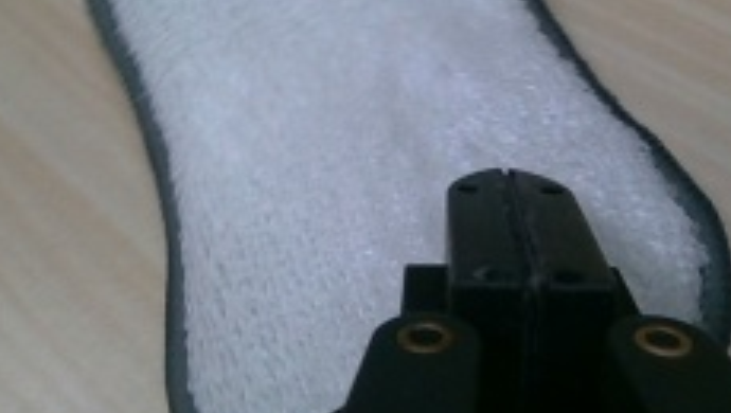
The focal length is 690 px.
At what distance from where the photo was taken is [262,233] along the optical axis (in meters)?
0.125

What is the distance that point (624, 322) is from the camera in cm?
7.1

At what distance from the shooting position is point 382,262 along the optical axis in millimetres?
116

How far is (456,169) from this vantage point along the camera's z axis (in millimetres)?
123

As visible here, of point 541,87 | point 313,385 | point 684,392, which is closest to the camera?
point 684,392

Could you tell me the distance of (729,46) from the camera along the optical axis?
0.140 metres

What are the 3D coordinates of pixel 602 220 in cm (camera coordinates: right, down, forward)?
(3.9, 0.2, 11.0)

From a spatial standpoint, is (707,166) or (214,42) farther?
(214,42)

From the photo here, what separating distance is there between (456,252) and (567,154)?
0.047 metres

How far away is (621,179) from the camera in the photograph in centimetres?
11.2

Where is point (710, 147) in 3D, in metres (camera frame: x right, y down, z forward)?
(0.069, -0.012, 0.132)

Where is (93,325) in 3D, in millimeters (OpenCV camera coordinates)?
(-53, 23, 143)

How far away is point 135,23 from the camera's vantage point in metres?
0.166

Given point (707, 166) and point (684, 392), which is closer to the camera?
point (684, 392)

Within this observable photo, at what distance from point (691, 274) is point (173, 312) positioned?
9.3cm

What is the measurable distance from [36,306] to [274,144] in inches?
2.32

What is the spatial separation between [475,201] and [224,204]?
0.055 meters

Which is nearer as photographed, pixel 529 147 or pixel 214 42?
pixel 529 147

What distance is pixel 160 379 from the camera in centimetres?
13.2

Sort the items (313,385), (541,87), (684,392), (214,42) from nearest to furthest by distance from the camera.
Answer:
(684,392), (313,385), (541,87), (214,42)

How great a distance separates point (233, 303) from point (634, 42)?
3.90 inches

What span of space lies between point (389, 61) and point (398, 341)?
8.4 cm

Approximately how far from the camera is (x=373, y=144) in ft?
0.430
